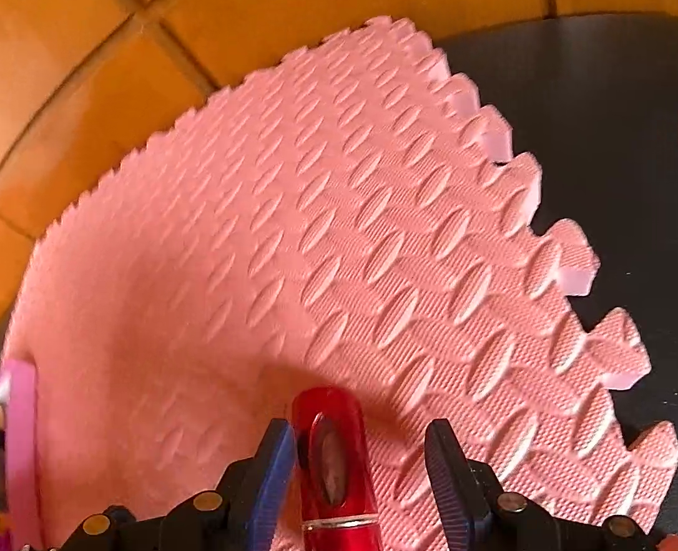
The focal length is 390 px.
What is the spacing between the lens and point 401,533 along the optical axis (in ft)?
0.364

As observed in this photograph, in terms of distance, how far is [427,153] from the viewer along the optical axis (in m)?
0.200

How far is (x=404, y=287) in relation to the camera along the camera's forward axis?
0.537 ft

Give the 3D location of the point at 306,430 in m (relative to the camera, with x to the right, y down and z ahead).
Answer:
(-0.012, 0.052, 0.122)

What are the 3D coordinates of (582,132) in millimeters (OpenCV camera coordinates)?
(145, -93, 189)

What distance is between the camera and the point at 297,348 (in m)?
0.171

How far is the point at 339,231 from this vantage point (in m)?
0.195

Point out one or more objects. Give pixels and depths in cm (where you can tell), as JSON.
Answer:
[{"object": "mat", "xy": [305, 239], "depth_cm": 20.3}, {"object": "silver band", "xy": [341, 521]}]

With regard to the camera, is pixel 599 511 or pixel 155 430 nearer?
pixel 599 511

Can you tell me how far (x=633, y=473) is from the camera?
8.7 cm

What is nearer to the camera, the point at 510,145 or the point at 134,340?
the point at 510,145

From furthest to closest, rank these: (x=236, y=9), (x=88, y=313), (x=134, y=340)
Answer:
(x=236, y=9)
(x=88, y=313)
(x=134, y=340)

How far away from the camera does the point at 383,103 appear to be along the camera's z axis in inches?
9.50

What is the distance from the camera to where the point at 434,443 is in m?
0.102

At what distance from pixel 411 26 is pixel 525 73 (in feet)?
0.393

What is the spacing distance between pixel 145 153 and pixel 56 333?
0.716 feet

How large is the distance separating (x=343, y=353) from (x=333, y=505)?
0.068m

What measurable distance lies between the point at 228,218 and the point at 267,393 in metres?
0.127
